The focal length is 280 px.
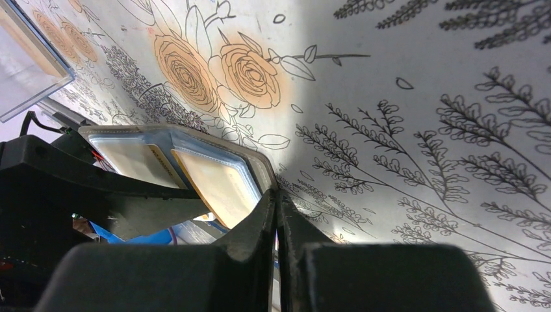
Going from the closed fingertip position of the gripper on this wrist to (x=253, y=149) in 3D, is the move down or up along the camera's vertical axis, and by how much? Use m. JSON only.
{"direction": "up", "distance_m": 0.023}

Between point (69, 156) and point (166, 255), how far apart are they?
6.32 inches

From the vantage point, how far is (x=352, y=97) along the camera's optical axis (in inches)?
3.05

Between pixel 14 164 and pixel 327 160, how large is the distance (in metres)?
0.14

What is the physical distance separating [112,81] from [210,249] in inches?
7.96

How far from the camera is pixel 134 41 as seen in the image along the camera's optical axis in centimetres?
13.2

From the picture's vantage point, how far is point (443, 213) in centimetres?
8.7

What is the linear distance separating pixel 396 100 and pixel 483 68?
0.064 feet

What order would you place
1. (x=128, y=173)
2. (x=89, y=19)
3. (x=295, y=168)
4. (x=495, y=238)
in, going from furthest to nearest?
(x=128, y=173), (x=89, y=19), (x=295, y=168), (x=495, y=238)

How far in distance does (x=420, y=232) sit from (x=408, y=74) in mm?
64

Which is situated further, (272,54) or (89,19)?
(89,19)

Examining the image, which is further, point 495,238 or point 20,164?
point 20,164

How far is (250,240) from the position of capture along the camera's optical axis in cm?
7.9

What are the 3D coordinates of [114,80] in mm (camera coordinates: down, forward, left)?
(-53, 189, 111)

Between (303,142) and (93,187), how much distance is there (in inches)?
4.85

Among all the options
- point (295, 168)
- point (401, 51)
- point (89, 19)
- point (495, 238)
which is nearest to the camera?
point (401, 51)

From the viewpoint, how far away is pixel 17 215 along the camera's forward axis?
0.423ft

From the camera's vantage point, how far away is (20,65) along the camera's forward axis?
0.25m

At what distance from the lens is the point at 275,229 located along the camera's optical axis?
90 millimetres

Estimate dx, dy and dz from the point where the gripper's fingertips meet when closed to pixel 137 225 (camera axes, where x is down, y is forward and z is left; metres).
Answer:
(0.027, 0.042, 0.096)

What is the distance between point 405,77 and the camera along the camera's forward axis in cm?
6.4

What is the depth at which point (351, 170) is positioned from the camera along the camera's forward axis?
0.331 feet

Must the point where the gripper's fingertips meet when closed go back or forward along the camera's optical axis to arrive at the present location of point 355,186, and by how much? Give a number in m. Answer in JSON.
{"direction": "back", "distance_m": 0.044}

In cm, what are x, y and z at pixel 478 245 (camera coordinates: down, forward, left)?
(2.7, 8.8, -6.3)

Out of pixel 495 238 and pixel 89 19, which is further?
pixel 89 19

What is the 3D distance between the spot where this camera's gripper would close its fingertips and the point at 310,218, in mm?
23

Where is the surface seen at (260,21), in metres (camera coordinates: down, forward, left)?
(-0.039, 0.078, 0.005)
